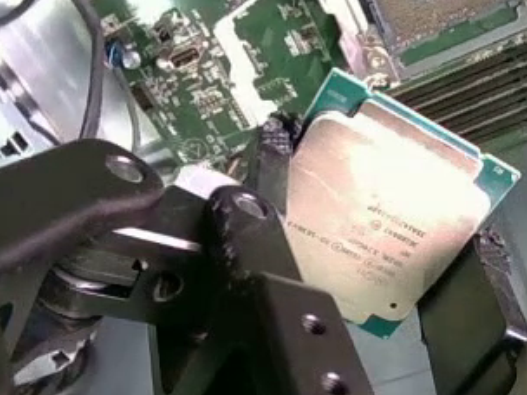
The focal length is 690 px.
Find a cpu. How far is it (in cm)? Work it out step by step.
Position in the image: (387, 212)
Endpoints: (298, 134), (451, 261)
Size in pixels = √((451 − 298)² + (261 − 134)²) = 199 px
Physical size ≈ 4.3 cm
Distance from the camera = focal length × physical size / size in pixels = 690 × 4.3 / 199 = 14.9 cm
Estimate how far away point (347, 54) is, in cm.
28.8
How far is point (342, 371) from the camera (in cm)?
8.1
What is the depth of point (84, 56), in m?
0.320
